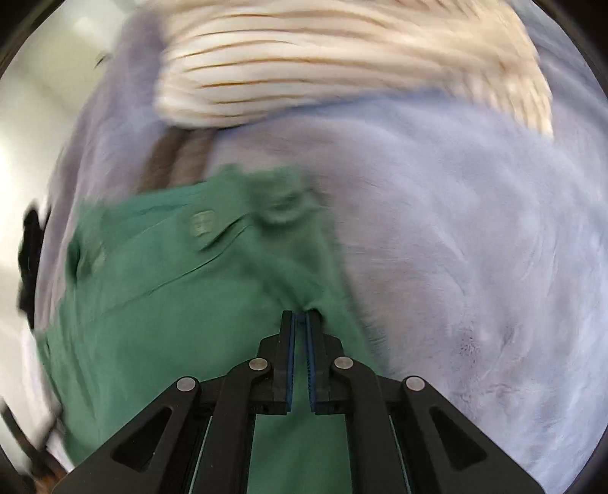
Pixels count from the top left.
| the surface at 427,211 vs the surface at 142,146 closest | The surface at 427,211. |
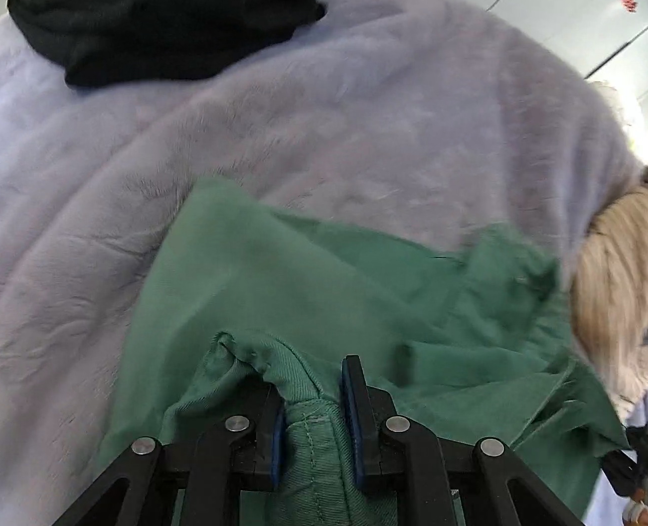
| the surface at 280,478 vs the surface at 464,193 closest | The surface at 280,478. |
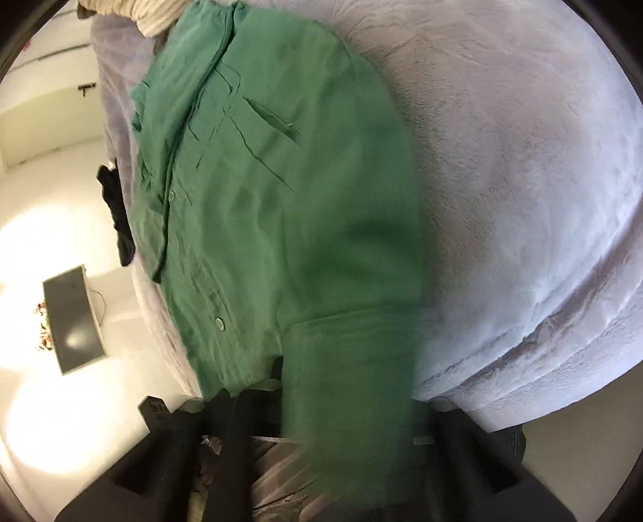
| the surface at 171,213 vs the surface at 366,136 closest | The surface at 366,136. |
